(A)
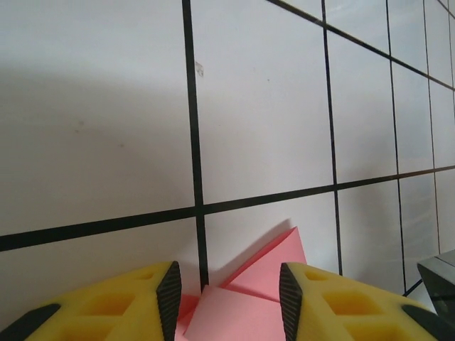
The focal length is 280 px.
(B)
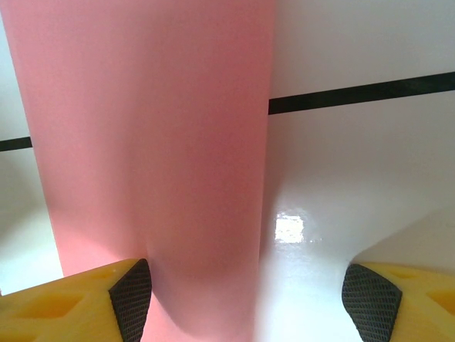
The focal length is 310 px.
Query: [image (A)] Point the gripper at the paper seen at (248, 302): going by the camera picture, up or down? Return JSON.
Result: {"result": "down"}
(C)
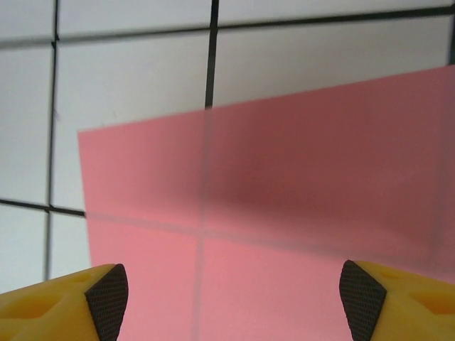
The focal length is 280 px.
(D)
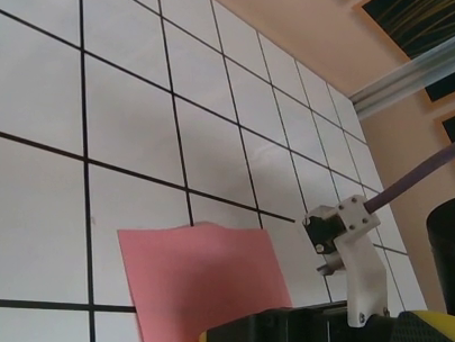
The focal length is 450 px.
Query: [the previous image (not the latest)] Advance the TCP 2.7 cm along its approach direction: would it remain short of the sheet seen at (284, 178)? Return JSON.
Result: {"result": true}
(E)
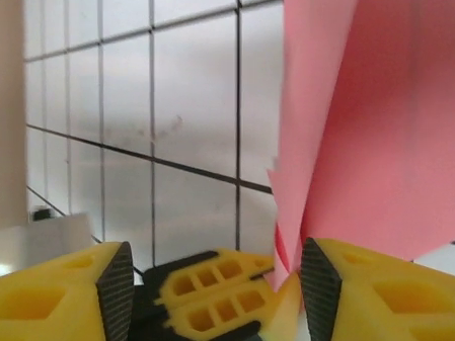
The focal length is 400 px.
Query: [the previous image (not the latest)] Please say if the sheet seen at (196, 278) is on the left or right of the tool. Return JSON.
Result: {"result": "right"}
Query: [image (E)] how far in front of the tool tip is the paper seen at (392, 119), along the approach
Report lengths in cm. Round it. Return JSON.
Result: {"result_cm": 7}
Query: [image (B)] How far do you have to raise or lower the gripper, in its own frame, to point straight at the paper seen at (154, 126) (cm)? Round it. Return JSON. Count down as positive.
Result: {"down_cm": -4}
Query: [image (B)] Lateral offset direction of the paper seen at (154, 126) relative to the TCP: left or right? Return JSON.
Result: {"result": "left"}
